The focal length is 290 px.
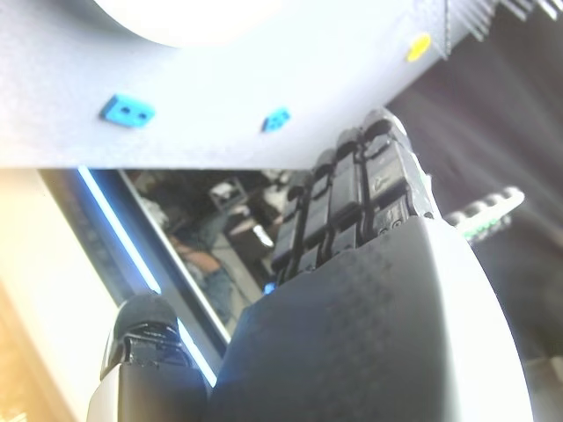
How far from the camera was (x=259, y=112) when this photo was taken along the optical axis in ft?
1.463

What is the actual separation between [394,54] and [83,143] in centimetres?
57.2

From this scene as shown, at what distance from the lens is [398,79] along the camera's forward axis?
2.424 ft

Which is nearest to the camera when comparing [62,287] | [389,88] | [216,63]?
[216,63]

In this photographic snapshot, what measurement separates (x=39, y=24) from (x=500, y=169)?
3.346 ft

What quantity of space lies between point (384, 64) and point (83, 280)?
2.229 feet

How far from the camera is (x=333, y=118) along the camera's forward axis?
0.674 m

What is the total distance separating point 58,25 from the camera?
187mm

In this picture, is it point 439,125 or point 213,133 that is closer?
point 213,133

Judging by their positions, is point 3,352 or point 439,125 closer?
point 3,352

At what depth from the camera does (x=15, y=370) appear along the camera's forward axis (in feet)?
1.190

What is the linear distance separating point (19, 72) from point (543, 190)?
3.608ft

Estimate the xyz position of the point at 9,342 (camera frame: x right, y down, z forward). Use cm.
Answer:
(-38.7, 15.7, 37.2)

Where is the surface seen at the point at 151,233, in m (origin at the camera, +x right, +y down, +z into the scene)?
(-0.296, 0.018, 0.573)

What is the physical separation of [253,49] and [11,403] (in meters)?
0.524

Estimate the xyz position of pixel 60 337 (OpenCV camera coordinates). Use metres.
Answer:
(-0.339, 0.159, 0.400)

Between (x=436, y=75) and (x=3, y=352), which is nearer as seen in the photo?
(x=3, y=352)

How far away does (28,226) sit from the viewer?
0.444m

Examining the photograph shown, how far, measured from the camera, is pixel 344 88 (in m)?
0.569

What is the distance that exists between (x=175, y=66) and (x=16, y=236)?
383 millimetres

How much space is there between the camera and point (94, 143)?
0.965 ft

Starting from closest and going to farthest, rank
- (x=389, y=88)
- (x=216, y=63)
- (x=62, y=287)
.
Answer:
(x=216, y=63)
(x=62, y=287)
(x=389, y=88)

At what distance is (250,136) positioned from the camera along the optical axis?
491mm
